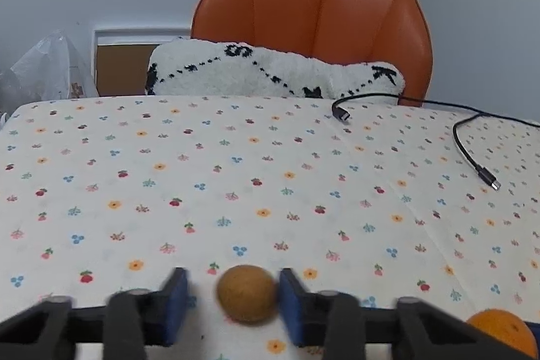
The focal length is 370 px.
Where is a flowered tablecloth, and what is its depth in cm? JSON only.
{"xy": [239, 175], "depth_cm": 24.8}
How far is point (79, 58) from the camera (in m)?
1.297
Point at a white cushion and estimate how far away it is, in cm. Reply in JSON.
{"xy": [274, 77], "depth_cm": 62.8}
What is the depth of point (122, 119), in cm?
29.7
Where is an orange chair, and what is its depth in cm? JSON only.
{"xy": [319, 17], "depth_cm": 69.6}
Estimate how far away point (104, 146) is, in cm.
26.1
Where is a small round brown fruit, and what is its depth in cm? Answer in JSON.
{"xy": [246, 300], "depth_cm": 14.9}
